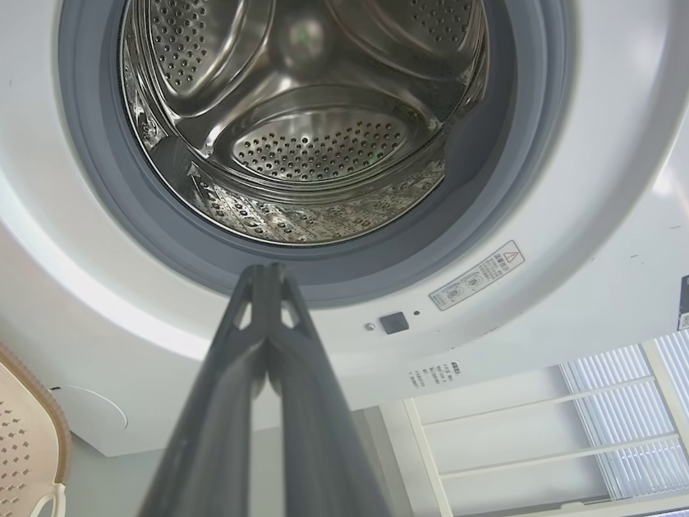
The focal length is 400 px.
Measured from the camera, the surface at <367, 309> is 393 mm away.
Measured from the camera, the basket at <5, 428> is 357 mm away.
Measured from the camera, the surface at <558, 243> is 350 mm away.
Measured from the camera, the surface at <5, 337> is 373 mm away.
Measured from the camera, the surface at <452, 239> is 348 mm away.
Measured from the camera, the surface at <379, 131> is 705 mm away.
